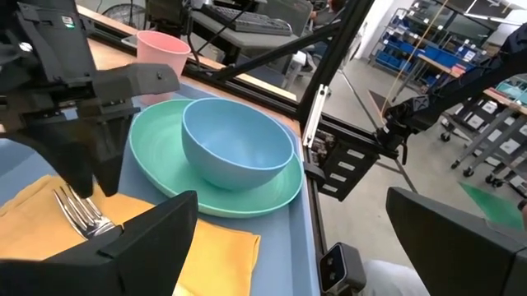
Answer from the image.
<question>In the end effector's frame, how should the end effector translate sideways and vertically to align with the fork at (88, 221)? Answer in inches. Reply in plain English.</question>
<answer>In the gripper frame, pointing the fingers straight at the fork at (88, 221) calls for a shift of 7.1 in to the left and 3.7 in down.</answer>
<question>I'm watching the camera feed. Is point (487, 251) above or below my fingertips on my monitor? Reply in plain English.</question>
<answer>Point (487, 251) appears below the fingertips in the picture.</answer>
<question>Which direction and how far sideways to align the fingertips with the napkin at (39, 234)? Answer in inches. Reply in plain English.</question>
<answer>The left/right gap between the gripper fingers and the napkin at (39, 234) measures 8.0 in to the left.</answer>
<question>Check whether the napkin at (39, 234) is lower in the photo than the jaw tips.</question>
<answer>Yes.</answer>
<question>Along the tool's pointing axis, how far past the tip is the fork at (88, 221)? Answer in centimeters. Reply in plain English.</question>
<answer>In the gripper's forward direction, the gap from the tips to the fork at (88, 221) measures 11.7 cm.</answer>
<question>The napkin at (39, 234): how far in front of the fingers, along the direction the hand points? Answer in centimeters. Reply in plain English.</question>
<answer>Measured along the approach axis, the fingertips are short of the napkin at (39, 234) by 9.0 cm.</answer>
